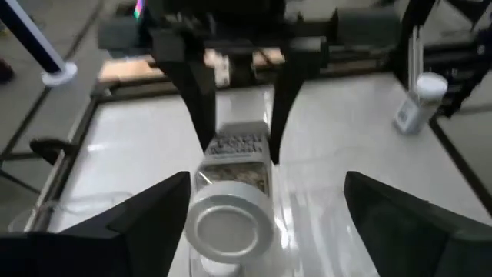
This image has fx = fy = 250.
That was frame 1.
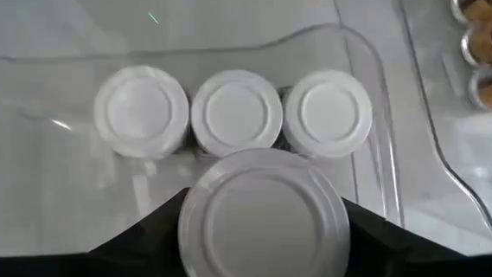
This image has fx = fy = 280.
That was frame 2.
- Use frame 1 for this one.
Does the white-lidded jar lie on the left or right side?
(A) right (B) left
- A
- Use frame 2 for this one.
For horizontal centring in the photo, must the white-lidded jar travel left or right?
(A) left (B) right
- B
